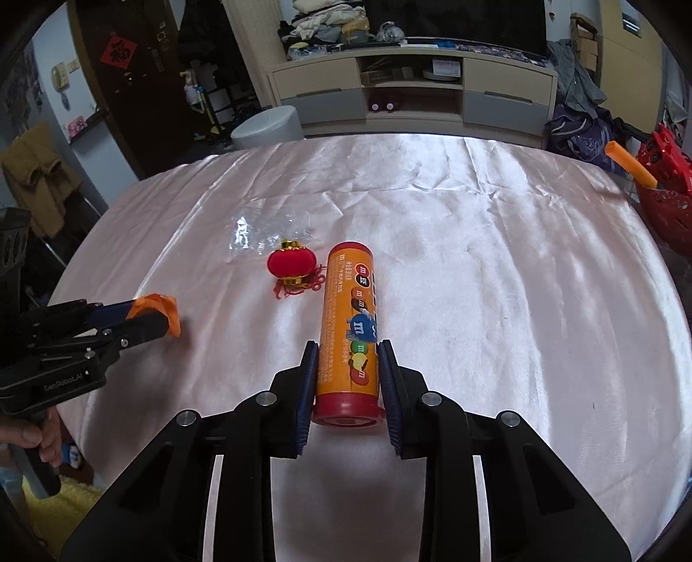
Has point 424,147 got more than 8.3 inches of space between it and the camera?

yes

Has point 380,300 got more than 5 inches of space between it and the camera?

yes

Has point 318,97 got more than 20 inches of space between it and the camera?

yes

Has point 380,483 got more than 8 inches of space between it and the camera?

no

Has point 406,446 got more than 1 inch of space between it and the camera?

yes

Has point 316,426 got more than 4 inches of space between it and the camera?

yes

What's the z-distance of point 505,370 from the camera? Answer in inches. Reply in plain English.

From the viewpoint of this photo, point 505,370 is 6 inches away.

